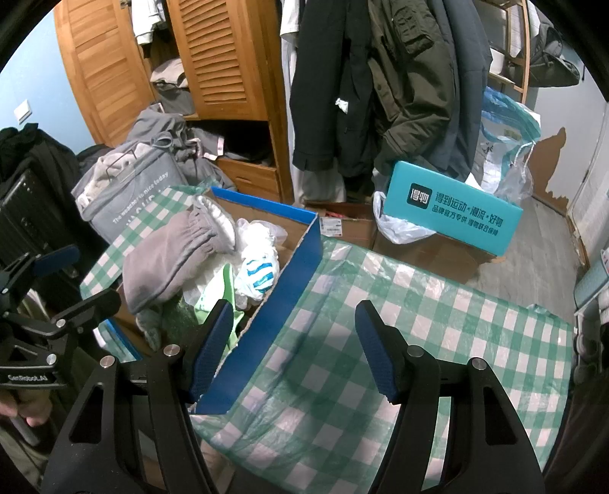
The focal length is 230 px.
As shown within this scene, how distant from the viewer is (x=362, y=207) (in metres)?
0.792

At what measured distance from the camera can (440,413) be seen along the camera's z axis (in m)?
0.228

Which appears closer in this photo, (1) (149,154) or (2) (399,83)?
(2) (399,83)

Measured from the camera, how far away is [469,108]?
30.9cm

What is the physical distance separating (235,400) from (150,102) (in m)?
1.342

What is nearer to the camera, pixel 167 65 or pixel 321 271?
pixel 321 271

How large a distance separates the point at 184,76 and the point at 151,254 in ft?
3.184

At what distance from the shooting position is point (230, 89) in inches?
26.05

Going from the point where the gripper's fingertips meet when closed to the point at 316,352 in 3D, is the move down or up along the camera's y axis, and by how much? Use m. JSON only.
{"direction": "down", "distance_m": 0.113}

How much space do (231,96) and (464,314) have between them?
90.1cm

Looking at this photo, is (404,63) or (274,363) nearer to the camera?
(274,363)

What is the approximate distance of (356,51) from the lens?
15.28 inches

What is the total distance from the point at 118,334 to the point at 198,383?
0.276 meters

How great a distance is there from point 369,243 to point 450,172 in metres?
0.393

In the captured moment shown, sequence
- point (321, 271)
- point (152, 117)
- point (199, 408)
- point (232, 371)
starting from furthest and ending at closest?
1. point (152, 117)
2. point (321, 271)
3. point (232, 371)
4. point (199, 408)

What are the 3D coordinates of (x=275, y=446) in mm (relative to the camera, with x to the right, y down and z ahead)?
(-25, 261, 222)

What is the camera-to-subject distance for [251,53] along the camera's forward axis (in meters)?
0.516

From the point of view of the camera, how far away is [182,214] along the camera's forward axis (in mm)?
273

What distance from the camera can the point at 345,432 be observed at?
0.770 feet

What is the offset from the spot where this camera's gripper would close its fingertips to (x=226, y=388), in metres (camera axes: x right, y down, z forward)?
(-0.082, 0.132, 0.102)

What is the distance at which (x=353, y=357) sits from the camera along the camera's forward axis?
0.989ft

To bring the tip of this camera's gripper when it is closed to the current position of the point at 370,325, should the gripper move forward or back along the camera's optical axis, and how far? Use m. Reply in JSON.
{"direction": "back", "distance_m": 0.036}

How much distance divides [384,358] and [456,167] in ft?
1.737

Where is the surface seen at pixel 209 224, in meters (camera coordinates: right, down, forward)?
(-0.095, -0.024, 0.249)

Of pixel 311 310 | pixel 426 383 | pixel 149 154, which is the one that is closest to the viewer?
pixel 426 383

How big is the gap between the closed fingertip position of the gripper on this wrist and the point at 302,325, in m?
0.219

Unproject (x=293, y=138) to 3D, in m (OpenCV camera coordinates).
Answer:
(-0.004, -0.337, 0.678)
